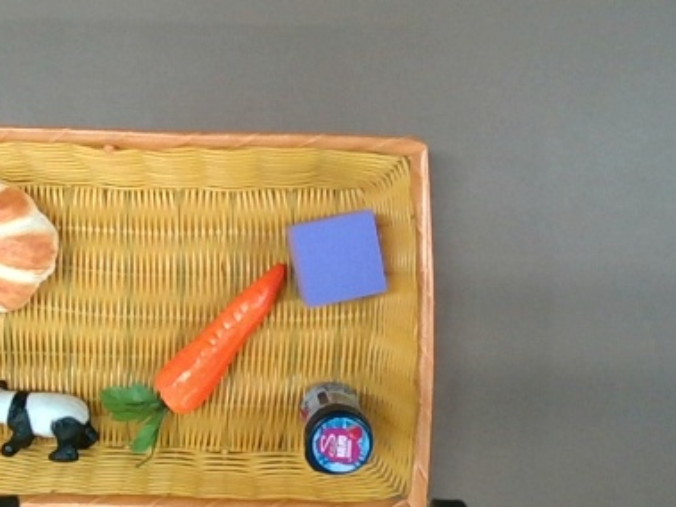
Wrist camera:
camera to the point at x=370, y=436 distance pls
[mm]
Approximately 490 millimeters.
What's the depth to the point at x=346, y=270 in mm?
Approximately 502 millimeters.
what depth is the point at x=188, y=58 at
[mm]
Approximately 550 millimeters.
Say which is nearer to the lens: the point at x=57, y=423 or the point at x=534, y=443.
The point at x=57, y=423.
